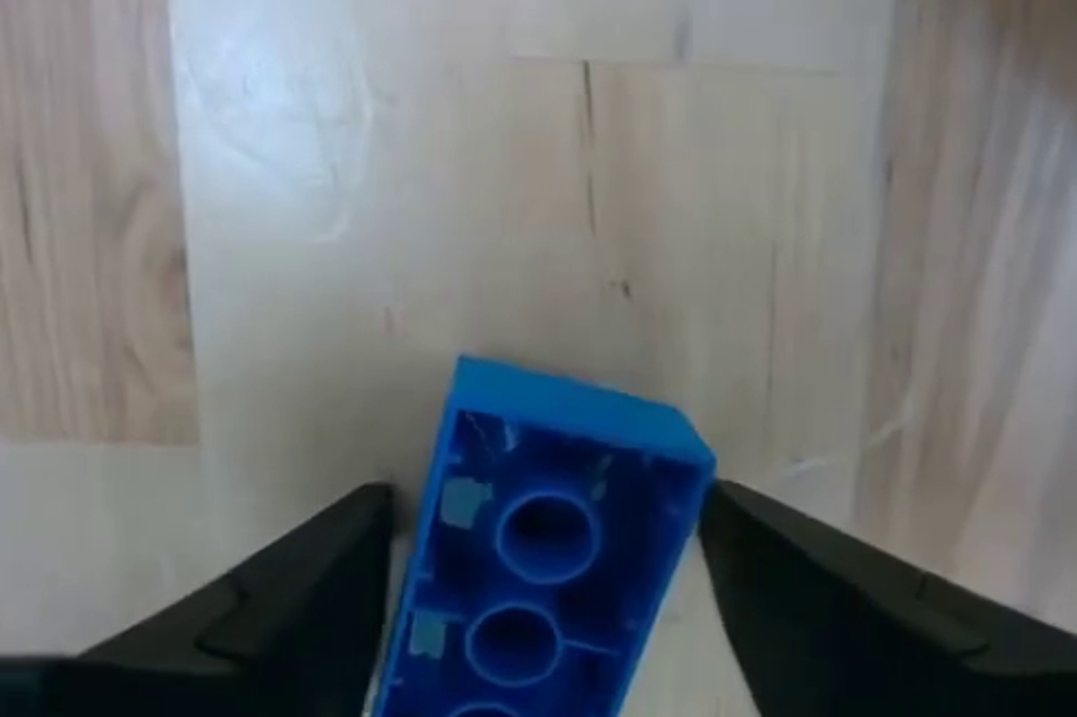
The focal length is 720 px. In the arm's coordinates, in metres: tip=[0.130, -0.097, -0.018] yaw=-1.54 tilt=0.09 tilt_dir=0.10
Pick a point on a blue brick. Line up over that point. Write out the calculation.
Blue brick: at (541, 585)
Where the gripper would land: (558, 517)
Gap right in the picture: about -0.004 m
Gap up in the picture: about 0.001 m
Picture right, in the arm's axes = (cos(yaw), sin(yaw)) = (cos(-1.54), sin(-1.54)) = (0.031, -1.000)
Picture up, in the arm's axes = (-sin(yaw), cos(yaw)) = (1.000, 0.031)
Move = gap right * picture right + gap up * picture up = -0.004 * (0.031, -1.000) + 0.001 * (1.000, 0.031) = (0.001, 0.004) m
New position = tip + move = (0.130, -0.097) + (0.001, 0.004) = (0.131, -0.093) m
Distance to move = sqrt(0.001^2 + 0.004^2) = 0.004 m
Lined up before moving (within 0.02 m)? 0.004 < 0.02, so yes
